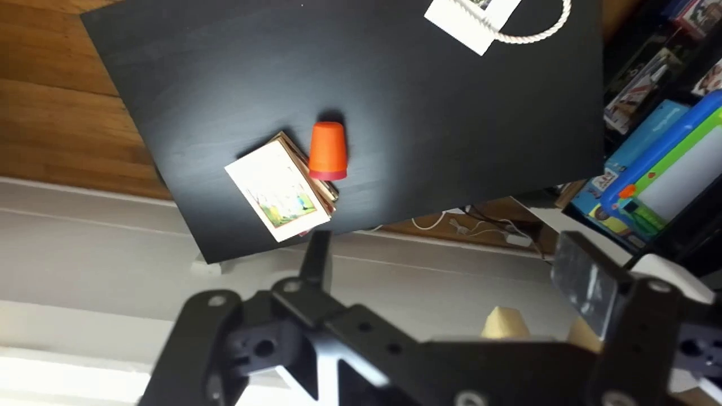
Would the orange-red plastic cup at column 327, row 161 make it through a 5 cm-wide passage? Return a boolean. False
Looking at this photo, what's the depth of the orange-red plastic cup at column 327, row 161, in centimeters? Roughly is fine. 78 cm.
